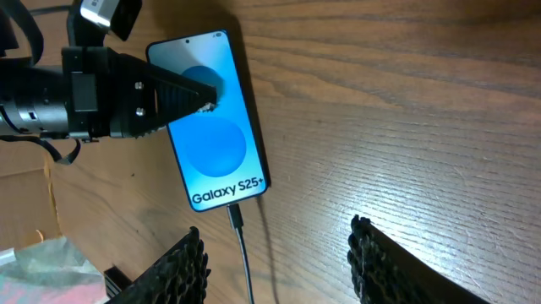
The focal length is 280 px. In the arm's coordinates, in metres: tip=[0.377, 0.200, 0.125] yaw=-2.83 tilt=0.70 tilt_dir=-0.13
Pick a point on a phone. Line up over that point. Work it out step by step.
Phone: pixel (213, 138)
Going straight down, the gripper lands at: (380, 177)
Gap right in the picture ≈ -0.137 m
Gap up in the picture ≈ 0.023 m
Picture right, in the arm's axes = (cos(yaw), sin(yaw)) = (cos(-2.83), sin(-2.83)) = (-0.952, -0.307)
Picture up, in the arm's axes = (-sin(yaw), cos(yaw)) = (0.307, -0.952)
Move = gap right · picture right + gap up · picture up = -0.137 · (-0.952, -0.307) + 0.023 · (0.307, -0.952) = (0.137, 0.020) m
Target = tip + move = (0.377, 0.200) + (0.137, 0.020) = (0.514, 0.220) m
Distance to move = √(0.137² + 0.020²) = 0.138 m
Lined up already (within 0.02 m)? 0.138 ≥ 0.02, so no
